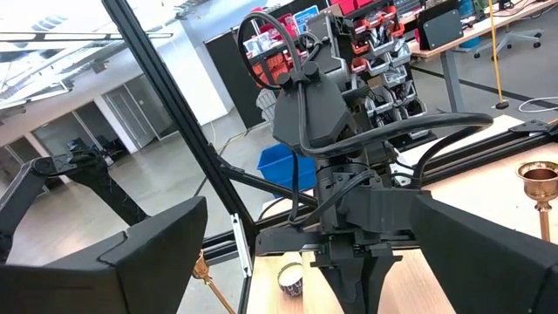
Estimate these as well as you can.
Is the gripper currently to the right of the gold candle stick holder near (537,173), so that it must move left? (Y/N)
N
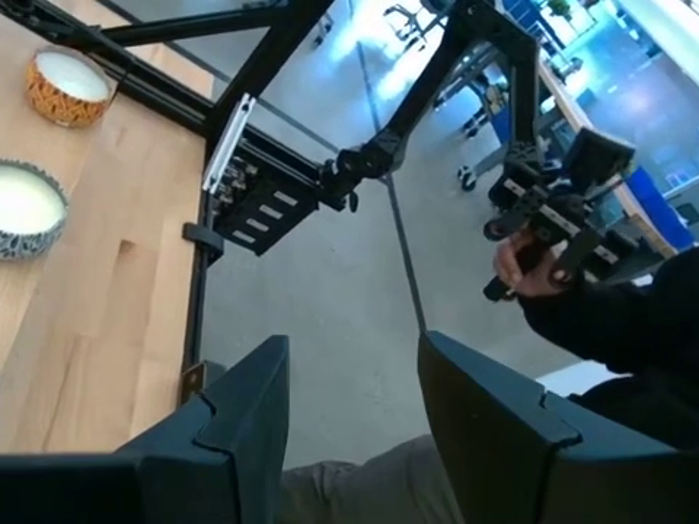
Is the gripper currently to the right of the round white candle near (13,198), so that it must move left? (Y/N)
Y
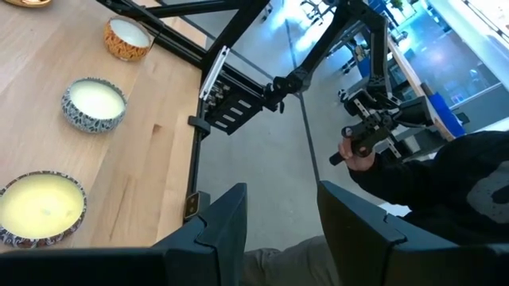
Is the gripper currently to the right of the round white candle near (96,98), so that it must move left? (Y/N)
Y
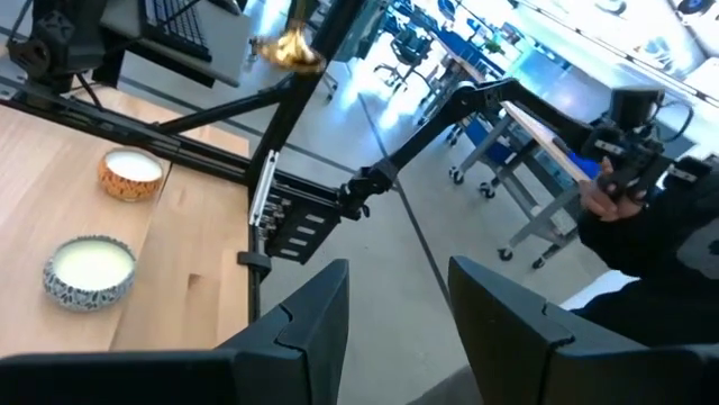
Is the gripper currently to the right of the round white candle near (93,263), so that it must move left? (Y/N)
Y
